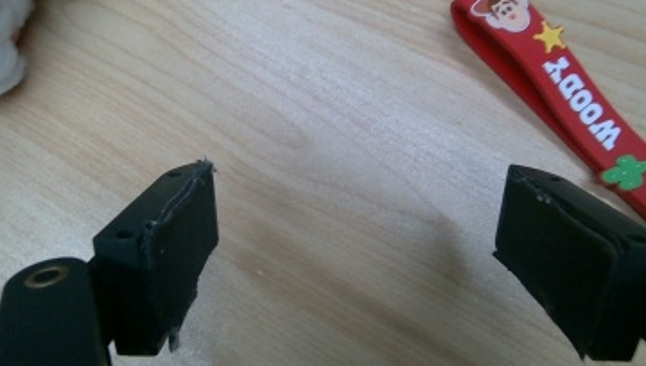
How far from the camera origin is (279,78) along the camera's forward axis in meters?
0.130

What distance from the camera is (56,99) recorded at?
12.9 cm

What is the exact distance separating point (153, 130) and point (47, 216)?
4.1 centimetres

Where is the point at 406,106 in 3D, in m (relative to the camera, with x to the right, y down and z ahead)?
(0.027, -0.025, 0.127)

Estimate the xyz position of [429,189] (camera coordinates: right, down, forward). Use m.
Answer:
(0.033, 0.002, 0.120)

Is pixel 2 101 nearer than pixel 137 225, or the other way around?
pixel 137 225

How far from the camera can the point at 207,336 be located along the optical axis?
0.110 meters

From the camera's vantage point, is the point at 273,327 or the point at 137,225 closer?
the point at 137,225

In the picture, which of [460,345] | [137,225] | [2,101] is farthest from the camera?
[2,101]

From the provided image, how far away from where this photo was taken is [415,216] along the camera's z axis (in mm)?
118

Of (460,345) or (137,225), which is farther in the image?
(460,345)

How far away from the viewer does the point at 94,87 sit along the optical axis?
0.130 metres

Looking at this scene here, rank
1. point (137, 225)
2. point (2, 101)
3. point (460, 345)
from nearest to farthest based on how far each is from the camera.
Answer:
point (137, 225)
point (460, 345)
point (2, 101)

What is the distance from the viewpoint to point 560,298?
75 mm

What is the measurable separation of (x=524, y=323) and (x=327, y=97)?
89 millimetres

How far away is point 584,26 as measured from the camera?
134mm

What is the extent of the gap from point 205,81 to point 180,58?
0.013 m

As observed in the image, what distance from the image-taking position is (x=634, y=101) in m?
0.127

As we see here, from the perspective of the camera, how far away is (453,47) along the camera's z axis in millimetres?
133

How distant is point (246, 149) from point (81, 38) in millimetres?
74

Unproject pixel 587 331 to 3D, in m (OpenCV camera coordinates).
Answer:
(0.046, 0.026, 0.068)

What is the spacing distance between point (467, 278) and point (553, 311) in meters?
0.037

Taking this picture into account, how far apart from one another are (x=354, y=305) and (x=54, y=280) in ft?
0.243
